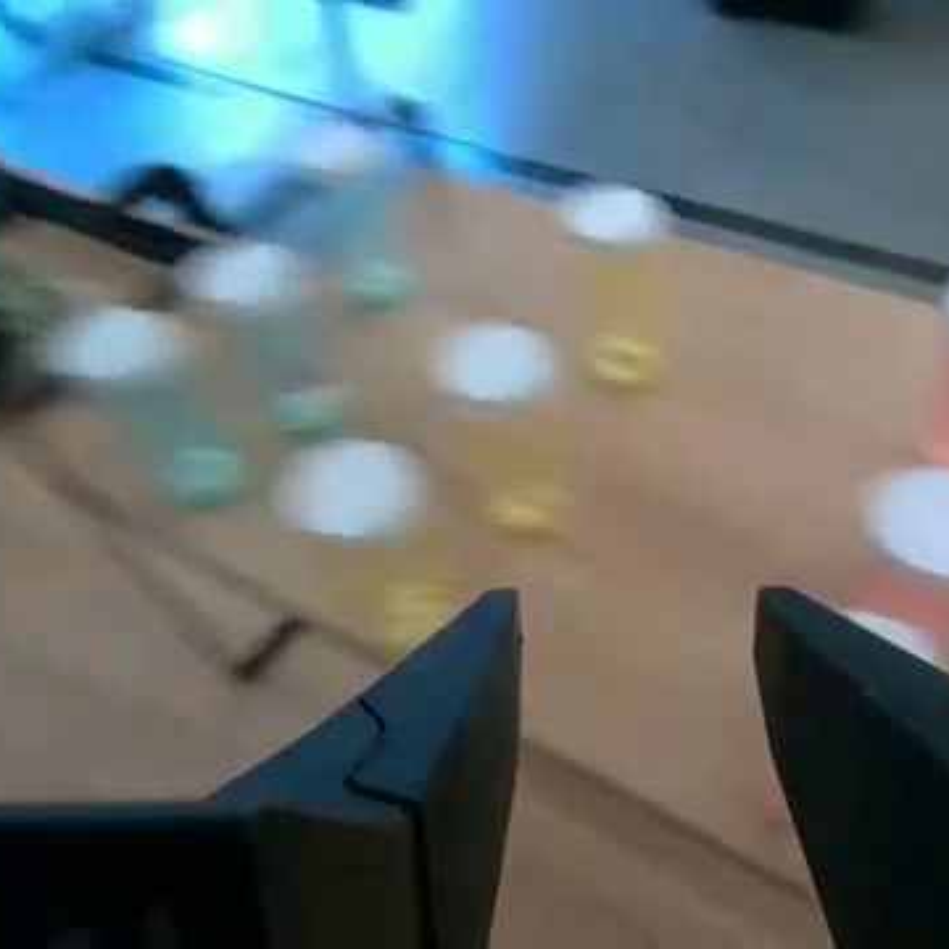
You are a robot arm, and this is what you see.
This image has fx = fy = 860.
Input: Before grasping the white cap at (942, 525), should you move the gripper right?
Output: yes
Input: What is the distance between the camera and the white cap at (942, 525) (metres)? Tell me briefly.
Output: The white cap at (942, 525) lies at roughly 0.167 metres from the camera.
